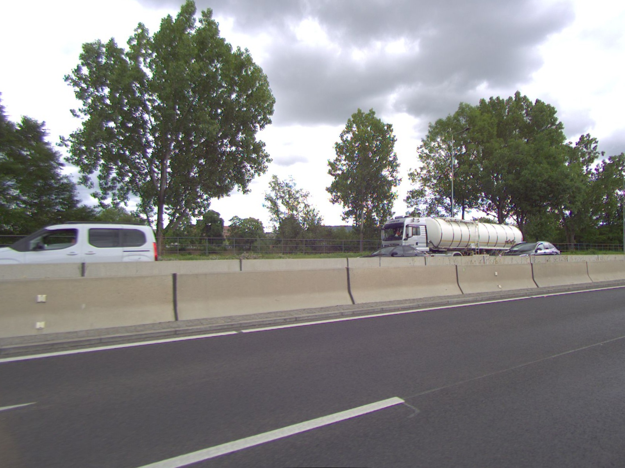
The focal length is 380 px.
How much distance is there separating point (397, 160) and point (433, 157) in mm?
13586

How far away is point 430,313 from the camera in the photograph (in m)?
7.49

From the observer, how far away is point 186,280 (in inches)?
258

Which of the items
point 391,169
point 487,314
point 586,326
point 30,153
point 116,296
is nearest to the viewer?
point 116,296

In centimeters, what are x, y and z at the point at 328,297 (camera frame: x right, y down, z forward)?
(33, 125, 783)

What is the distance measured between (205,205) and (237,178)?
502 centimetres

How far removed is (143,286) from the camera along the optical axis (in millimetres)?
6211

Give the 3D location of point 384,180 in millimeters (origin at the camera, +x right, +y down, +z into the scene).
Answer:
(7294, -5216, 38609)

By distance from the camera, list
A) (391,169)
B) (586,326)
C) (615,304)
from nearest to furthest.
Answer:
(586,326) → (615,304) → (391,169)

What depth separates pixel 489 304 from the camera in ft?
27.5

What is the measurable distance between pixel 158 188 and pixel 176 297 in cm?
2539

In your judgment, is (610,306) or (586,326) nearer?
(586,326)

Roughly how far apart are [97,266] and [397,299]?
661 cm

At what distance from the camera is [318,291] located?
7822mm

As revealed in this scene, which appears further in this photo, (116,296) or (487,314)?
(487,314)

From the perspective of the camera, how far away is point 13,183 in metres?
24.3

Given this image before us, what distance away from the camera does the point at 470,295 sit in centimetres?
925

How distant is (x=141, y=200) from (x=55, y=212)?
250 inches

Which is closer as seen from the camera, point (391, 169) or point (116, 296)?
point (116, 296)

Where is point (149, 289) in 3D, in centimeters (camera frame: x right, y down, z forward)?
(-260, 85, 627)

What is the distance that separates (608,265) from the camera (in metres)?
14.6

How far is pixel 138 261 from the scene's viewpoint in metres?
10.7

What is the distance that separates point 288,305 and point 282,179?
105 feet
